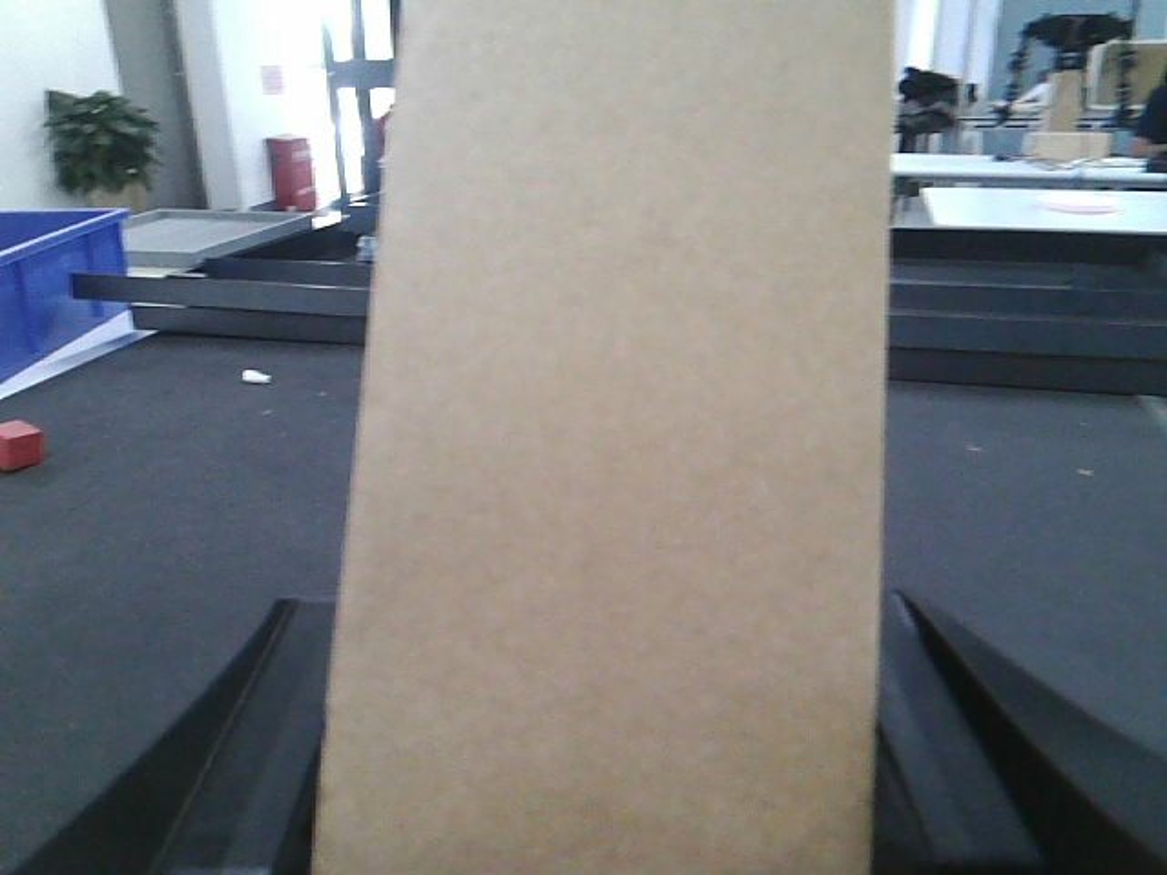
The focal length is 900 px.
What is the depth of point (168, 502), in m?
0.798
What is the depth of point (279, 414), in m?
0.969
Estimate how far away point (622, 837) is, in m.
0.085
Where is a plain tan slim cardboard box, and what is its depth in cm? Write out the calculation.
Location: (613, 456)
Opposite edges: (358, 430), (883, 445)
Apparent size = √((883 − 358)² + (445 − 430)²) = 525 px
Actual size ≈ 5.2 cm
Depth = focal length × actual size / apparent size = 900 × 5.2 / 525 = 8.9 cm
